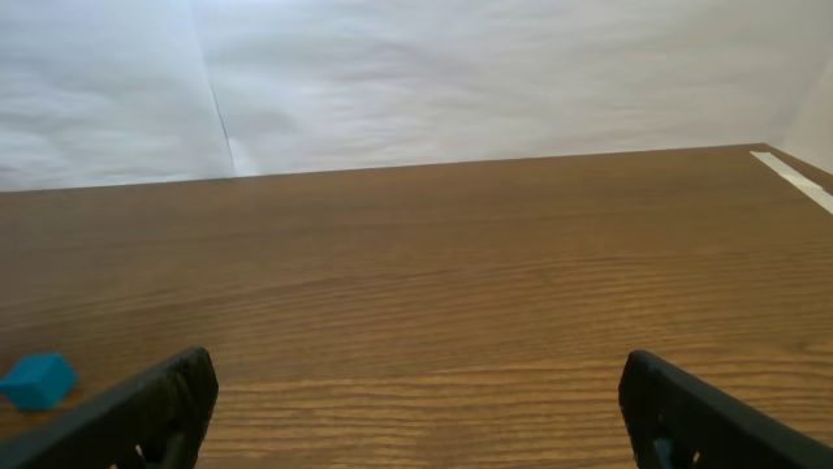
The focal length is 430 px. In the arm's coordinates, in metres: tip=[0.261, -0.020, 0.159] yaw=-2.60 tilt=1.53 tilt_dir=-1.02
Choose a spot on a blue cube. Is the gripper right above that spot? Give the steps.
Blue cube: pixel (37, 379)
Spot straight below the gripper: below the image
Offset right in the image ~ -0.270 m
Offset up in the image ~ 0.125 m
Image right, in the arm's axes = (cos(yaw), sin(yaw)) = (cos(-2.60), sin(-2.60)) = (-0.857, -0.516)
Image up, in the arm's axes = (-sin(yaw), cos(yaw)) = (0.516, -0.857)
Move = offset right * image right + offset up * image up = -0.270 * (-0.857, -0.516) + 0.125 * (0.516, -0.857) = (0.296, 0.032) m
New position = tip + move = (0.261, -0.020) + (0.296, 0.032) = (0.557, 0.012) m
Length of the move = sqrt(0.296**2 + 0.032**2) = 0.298 m
Lined up (within 0.02 m)? 0.298 >= 0.02, so no
